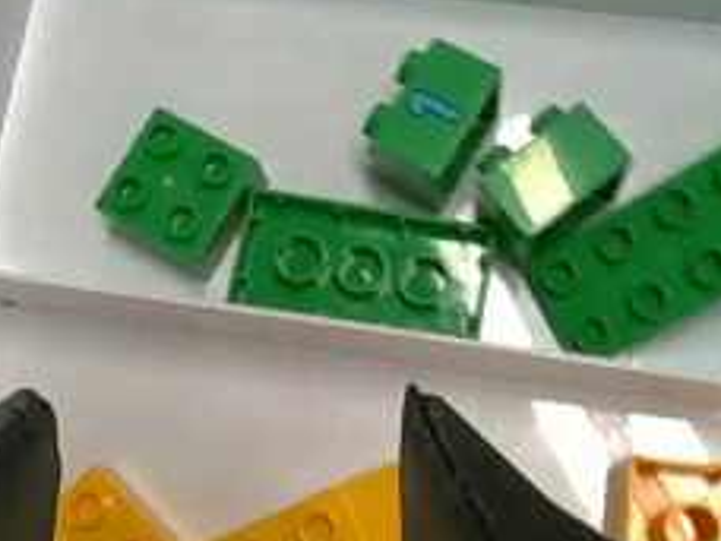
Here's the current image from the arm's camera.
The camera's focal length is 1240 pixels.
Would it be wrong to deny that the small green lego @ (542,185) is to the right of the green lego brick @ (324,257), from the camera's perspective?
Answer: Yes
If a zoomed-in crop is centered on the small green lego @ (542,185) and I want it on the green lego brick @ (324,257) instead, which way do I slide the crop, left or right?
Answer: Left
